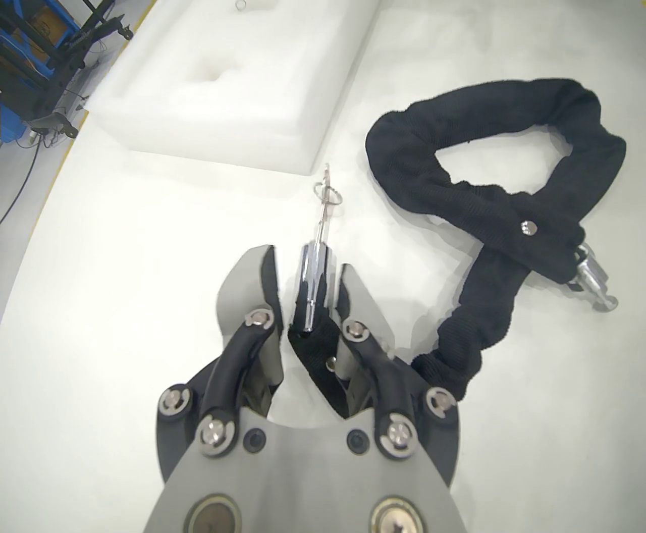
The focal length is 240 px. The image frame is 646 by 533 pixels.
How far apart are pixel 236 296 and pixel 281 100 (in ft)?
0.438

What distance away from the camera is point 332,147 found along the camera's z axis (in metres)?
0.180

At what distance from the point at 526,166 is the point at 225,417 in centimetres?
20.7

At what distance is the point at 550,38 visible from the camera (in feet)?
0.556

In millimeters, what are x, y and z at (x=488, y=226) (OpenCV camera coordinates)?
(87, -22, 115)

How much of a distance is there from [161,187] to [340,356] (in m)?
0.212

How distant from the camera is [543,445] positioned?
0.103m

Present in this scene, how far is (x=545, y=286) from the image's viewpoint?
12.3cm

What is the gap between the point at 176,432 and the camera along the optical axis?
6.1 centimetres

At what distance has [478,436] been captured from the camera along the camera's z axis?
0.364 ft

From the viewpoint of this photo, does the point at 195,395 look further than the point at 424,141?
No

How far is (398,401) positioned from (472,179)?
5.82 inches

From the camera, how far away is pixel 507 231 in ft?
0.364

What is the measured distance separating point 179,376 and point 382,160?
0.612 feet

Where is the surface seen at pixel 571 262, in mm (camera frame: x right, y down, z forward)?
(123, -4, 105)

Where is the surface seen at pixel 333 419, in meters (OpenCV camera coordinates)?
(0.013, 0.079, 0.127)

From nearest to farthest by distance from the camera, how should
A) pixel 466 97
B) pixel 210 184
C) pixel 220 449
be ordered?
1. pixel 220 449
2. pixel 466 97
3. pixel 210 184

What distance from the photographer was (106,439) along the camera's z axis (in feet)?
0.496

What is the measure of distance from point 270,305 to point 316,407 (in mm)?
72

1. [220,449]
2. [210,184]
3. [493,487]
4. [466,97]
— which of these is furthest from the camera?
[210,184]

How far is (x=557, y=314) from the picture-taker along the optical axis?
4.64 inches

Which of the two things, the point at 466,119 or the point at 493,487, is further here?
the point at 466,119

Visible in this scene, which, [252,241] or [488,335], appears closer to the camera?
[488,335]
